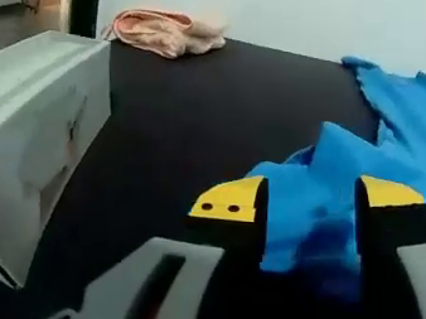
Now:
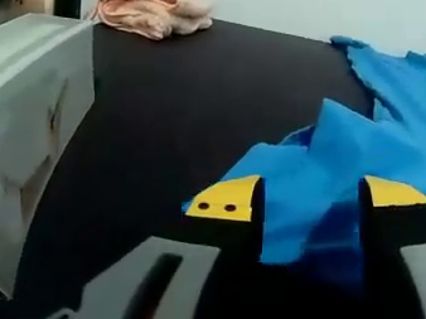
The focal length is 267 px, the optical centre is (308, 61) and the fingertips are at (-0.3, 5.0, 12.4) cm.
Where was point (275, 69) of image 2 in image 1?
[284, 90]
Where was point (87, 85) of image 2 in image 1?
[104, 99]
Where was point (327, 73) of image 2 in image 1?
[335, 94]
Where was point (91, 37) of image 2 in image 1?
[108, 56]
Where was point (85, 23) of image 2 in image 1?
[102, 42]
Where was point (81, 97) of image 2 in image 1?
[98, 111]
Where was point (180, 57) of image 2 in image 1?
[193, 76]
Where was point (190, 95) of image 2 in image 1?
[202, 114]
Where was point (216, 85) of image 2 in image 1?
[226, 104]
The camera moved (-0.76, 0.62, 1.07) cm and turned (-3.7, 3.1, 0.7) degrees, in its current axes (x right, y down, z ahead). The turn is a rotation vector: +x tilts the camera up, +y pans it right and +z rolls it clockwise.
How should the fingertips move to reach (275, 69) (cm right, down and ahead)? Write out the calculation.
In image 1: (284, 90)
Lens distortion: small
Corrected for the turn = (284, 90) rotated by (3.7, -3.1, -0.7) degrees = (270, 73)
Parallax in x = 270 - 275 = -5 px, too small to triangulate
Estimated depth ≈ 34.9 cm
Right of the camera = (x - centre x) × depth / focal length = (275 - 308) × 34.9 / 267 = -4.3 cm
Down from the camera = (y - centre y) × depth / focal length = (69 - 61) × 34.9 / 267 = 1.0 cm
From the fingertips = (right, down, depth) - fingertips = (-4.3, 1.0, 34.9) - (-0.3, 5.0, 12.4) = (-4.0, -4.0, 22.5) cm
If I closed now, would that point be between the fingertips? no
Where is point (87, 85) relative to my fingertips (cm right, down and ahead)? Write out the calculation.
In image 1: (104, 99)
Lens distortion: too large to triangulate
Estimated depth ≈ 14.7 cm
Right of the camera ≈ -16.4 cm
Down from the camera ≈ 1.8 cm
From the fingertips = (right, down, depth) - fingertips = (-16.4, 1.8, 14.7) - (-0.3, 5.0, 12.4) = (-16.1, -3.2, 2.3) cm
If I closed now, would that point be between the fingertips? no
